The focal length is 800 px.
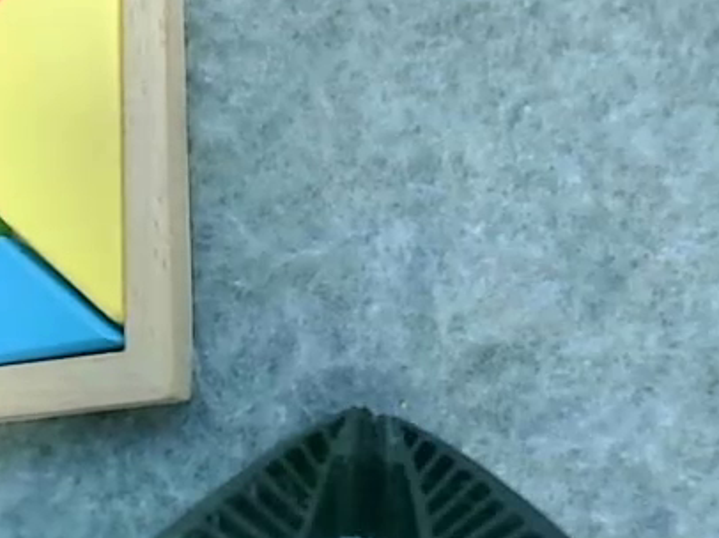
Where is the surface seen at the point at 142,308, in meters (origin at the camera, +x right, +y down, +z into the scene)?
(-0.040, 0.007, 0.150)

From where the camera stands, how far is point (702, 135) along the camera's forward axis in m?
0.143

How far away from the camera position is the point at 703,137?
143 mm

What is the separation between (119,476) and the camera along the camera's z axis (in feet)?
0.505

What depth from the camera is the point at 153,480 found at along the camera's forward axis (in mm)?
152

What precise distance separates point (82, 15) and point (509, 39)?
8.6 cm

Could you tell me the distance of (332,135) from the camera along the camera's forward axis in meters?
0.160

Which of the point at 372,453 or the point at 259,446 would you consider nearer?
the point at 372,453

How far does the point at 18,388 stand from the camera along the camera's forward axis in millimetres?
152

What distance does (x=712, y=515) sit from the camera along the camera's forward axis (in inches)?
5.07

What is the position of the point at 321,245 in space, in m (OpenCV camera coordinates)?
(-0.007, -0.005, 0.155)

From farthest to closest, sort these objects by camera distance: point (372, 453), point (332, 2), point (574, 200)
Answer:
point (332, 2)
point (574, 200)
point (372, 453)

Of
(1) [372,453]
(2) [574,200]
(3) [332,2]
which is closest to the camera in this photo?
(1) [372,453]

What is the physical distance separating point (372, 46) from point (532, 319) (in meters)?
0.064

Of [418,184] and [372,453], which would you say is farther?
[418,184]

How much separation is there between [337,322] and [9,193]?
2.70 inches

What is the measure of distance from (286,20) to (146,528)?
0.103 m

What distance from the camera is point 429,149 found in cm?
15.4

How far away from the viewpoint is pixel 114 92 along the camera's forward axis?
16.1 centimetres

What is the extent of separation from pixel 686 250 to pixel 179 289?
0.304 ft

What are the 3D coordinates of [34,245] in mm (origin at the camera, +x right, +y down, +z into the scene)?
(-61, -4, 158)

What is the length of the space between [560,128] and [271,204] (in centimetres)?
5.8
